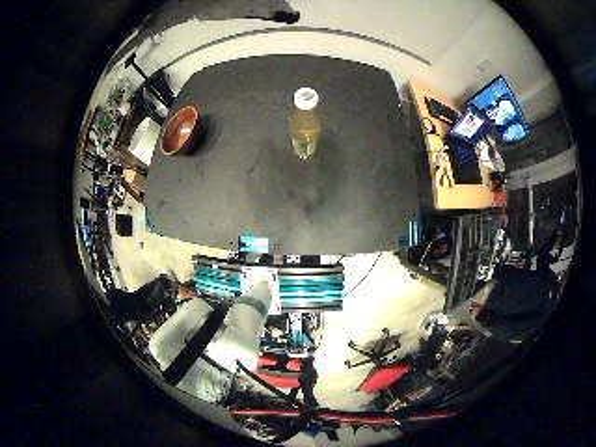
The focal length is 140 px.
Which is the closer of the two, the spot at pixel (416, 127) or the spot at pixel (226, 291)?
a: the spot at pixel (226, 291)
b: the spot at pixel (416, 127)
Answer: a
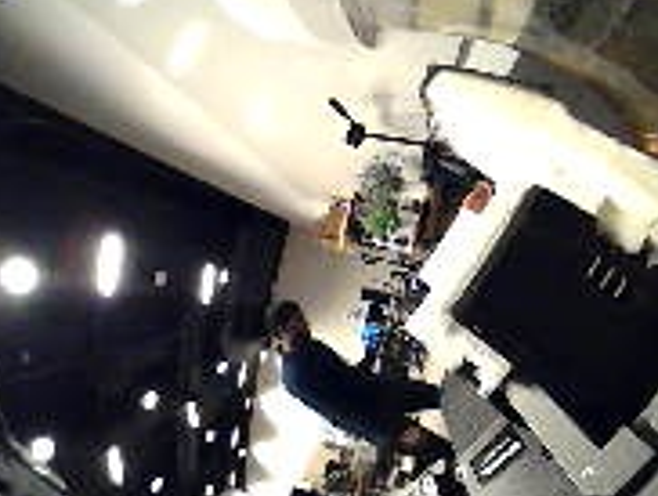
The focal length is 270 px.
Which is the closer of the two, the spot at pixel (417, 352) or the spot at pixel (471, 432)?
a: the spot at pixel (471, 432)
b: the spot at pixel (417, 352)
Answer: a
